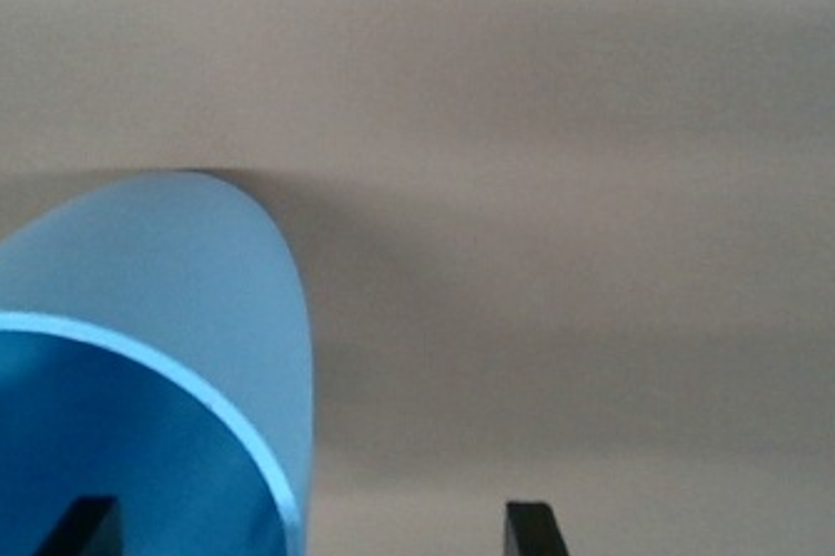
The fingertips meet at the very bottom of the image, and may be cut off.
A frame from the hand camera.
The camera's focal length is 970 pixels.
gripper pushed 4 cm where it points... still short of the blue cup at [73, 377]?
Yes
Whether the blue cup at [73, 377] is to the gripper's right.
No
